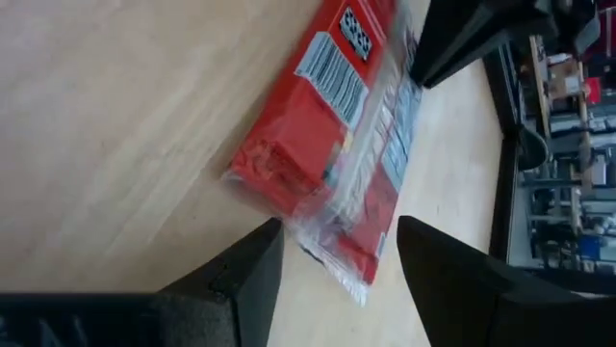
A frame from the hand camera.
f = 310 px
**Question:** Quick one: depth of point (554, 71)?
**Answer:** ~2693 millimeters

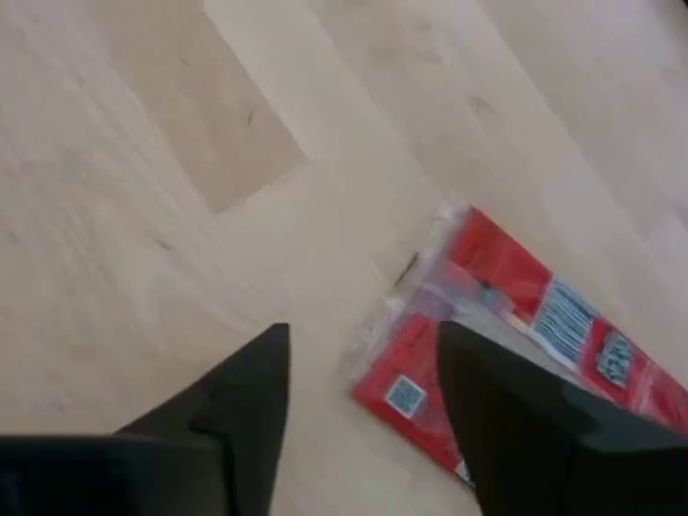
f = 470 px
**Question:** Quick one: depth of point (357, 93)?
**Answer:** ~211 millimeters

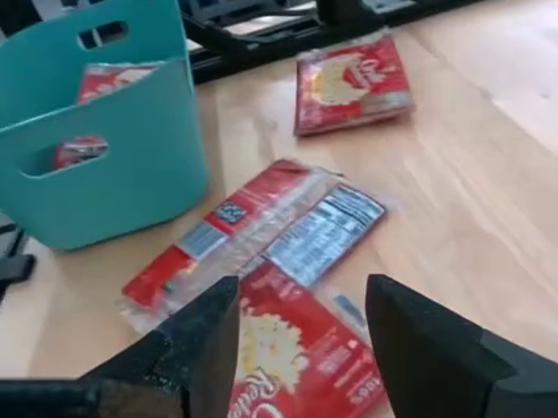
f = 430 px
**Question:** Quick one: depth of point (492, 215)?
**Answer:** ~269 millimeters

